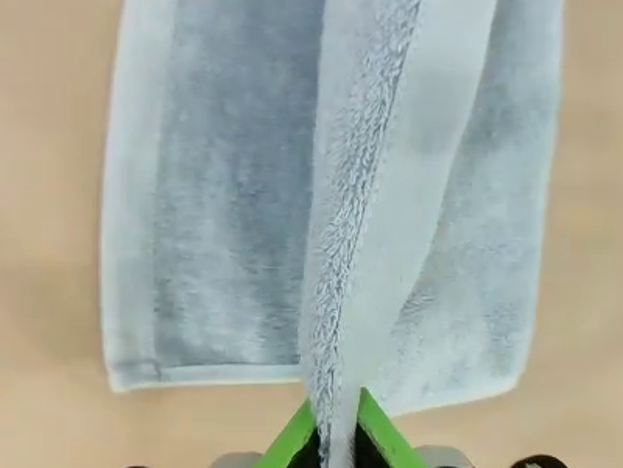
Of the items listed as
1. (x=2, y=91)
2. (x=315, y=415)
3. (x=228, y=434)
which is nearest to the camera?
(x=315, y=415)

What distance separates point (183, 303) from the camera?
0.200m

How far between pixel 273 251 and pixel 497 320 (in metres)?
0.109

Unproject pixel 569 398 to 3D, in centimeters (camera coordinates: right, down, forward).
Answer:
(13.7, 8.6, 27.0)

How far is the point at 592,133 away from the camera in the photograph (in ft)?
0.785

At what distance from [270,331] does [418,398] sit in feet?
0.251

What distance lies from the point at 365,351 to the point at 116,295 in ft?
0.324

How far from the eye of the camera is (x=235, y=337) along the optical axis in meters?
0.209

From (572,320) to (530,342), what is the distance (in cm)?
2.8

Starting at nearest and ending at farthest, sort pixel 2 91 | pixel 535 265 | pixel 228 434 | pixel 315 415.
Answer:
1. pixel 315 415
2. pixel 2 91
3. pixel 228 434
4. pixel 535 265

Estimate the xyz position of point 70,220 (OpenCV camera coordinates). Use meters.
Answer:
(-0.083, -0.005, 0.183)

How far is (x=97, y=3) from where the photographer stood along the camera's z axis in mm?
171

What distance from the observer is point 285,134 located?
19.9 centimetres

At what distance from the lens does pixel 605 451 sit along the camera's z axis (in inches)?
11.48

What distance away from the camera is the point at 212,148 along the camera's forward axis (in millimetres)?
192

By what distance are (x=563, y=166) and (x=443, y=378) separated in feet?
0.362

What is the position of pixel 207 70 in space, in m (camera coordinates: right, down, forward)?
(-0.036, -0.056, 0.187)

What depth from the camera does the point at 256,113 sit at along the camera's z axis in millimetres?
194

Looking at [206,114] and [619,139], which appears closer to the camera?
[206,114]

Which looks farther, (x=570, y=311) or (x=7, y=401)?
(x=570, y=311)

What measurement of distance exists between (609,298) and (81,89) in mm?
260

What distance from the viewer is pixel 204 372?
0.682 ft

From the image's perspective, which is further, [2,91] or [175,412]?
[175,412]
